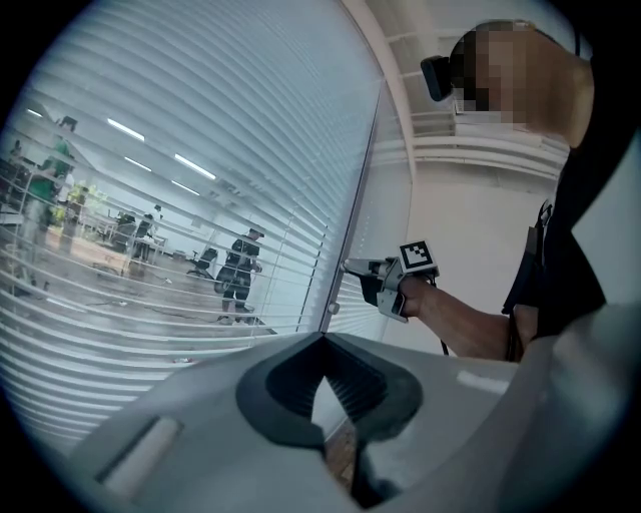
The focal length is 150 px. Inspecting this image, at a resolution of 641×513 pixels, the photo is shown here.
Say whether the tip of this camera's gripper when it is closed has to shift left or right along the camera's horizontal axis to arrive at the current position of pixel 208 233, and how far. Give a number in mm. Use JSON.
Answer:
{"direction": "left", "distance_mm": 150}

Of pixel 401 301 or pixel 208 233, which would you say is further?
pixel 401 301

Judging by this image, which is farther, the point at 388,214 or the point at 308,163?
the point at 388,214

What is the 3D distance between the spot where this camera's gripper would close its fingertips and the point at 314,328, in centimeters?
28.3

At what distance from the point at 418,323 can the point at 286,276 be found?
53.29 inches

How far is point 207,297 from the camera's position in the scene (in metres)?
0.17

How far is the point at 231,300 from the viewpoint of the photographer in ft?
0.66

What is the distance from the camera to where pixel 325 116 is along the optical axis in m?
0.28

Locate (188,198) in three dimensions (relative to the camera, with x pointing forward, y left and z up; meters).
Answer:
(0.135, 0.154, 0.066)

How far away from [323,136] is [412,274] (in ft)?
1.15

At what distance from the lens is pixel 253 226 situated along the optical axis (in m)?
0.21

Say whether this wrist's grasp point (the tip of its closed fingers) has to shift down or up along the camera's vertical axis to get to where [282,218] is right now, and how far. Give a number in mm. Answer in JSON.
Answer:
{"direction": "up", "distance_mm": 118}

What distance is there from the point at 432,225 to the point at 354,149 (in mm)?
1414

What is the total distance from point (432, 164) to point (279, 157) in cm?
228.9

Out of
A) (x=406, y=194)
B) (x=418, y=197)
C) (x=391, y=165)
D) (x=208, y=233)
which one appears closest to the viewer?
(x=208, y=233)

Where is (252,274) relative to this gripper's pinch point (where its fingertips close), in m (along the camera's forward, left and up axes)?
(0.115, 0.117, 0.025)

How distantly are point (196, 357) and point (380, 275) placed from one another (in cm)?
34.6

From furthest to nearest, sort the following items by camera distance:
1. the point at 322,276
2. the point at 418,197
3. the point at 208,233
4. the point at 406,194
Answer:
the point at 418,197 → the point at 406,194 → the point at 322,276 → the point at 208,233

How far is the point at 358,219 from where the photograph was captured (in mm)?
440

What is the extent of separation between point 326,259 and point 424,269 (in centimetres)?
21.4

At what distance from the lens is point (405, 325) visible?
3.819 ft

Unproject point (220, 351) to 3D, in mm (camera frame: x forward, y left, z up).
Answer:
(185, 156, -147)

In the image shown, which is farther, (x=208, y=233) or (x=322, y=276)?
(x=322, y=276)

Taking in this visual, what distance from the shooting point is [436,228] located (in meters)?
1.33

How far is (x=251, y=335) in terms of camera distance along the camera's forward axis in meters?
0.23

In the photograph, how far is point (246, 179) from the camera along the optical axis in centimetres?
19.0

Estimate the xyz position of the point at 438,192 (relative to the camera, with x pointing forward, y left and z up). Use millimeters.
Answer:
(1425, -1347, 735)
